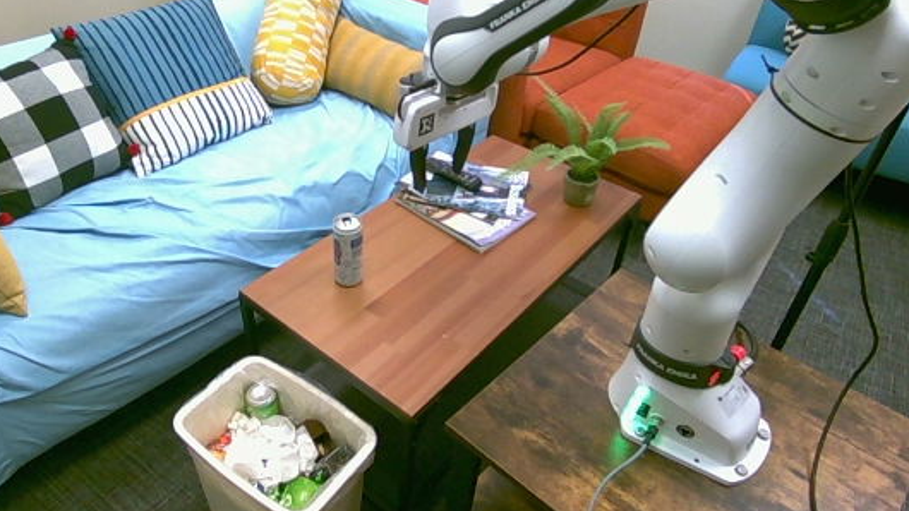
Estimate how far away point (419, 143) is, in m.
1.016
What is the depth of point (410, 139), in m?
0.999
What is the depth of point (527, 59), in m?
0.891
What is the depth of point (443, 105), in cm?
101.4
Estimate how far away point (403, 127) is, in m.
0.993
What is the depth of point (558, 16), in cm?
74.9
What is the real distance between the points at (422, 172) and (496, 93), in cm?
17.3
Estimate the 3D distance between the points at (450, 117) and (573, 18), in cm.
31.9
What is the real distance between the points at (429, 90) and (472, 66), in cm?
17.4
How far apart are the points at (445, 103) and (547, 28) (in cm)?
27.2
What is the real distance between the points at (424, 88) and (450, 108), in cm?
6.7
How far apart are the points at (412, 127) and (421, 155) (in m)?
0.070
